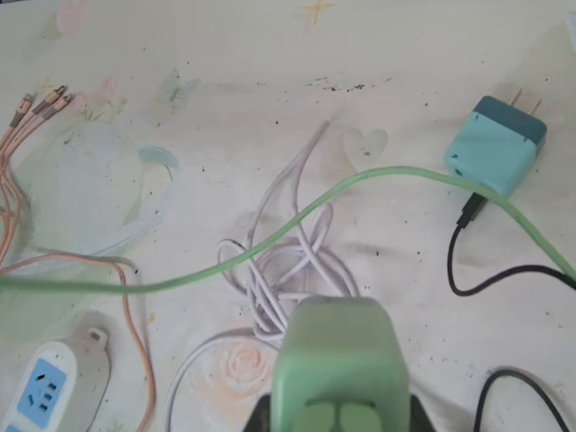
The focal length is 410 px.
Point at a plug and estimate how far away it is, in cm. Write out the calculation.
Position in the image: (498, 144)
Edges: (476, 182), (518, 106)
Span in the image = √((518 − 476)² + (182 − 106)²) = 87 px
Real span ≈ 4.8 cm
Depth = focal length × real span ÷ span in the image = 410 × 4.8 ÷ 87 = 22.6 cm
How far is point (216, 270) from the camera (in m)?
0.297
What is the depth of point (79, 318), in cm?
32.9
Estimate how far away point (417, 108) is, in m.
0.285
